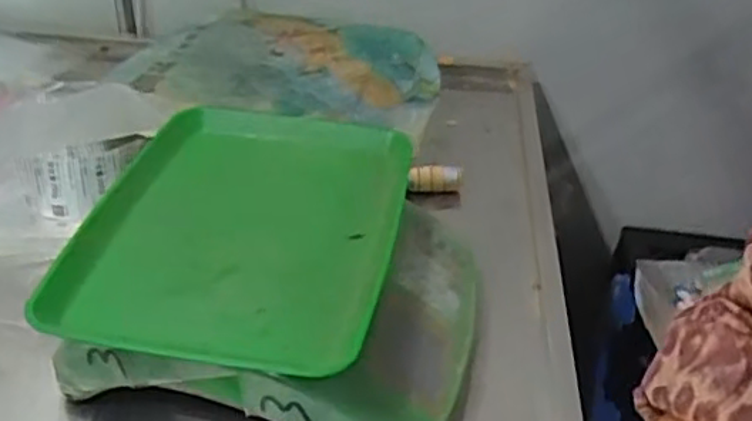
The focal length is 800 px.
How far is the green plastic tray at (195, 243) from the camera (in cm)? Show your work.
Edge pixels: (69, 238), (382, 289)
Real size ≈ 24.2 cm
Size in pixels = sqrt((382 - 69)^2 + (289 - 238)^2) = 317 px
Distance = focal length * real size / size in pixels = 800 * 24.2 / 317 = 61.1 cm
